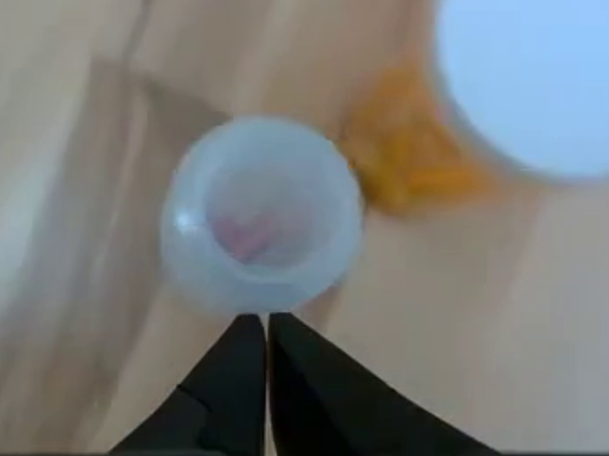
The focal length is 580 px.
depth from camera for point [577, 342]
(in centimeters)
I'd estimate 17.2cm.
closer to camera: point [18, 381] or point [257, 343]?
It looks like point [257, 343] is nearer.
Which is nearer to us in this shot, point [442, 440] or point [428, 128]?
Point [442, 440], it seems.
distance from camera to the white cap seen at [561, 49]? (in centimeters)
It's 10.2cm away.
How far is point [593, 63] from where the picture was taken? (in centimeters)
I'd say 10.3cm.
camera to point [514, 149] distance pls
(in centimeters)
About 9.9cm from the camera.
Say how far point [442, 440] is from the white cap seen at [561, 49]. (in centimeters)
About 7.0cm apart.
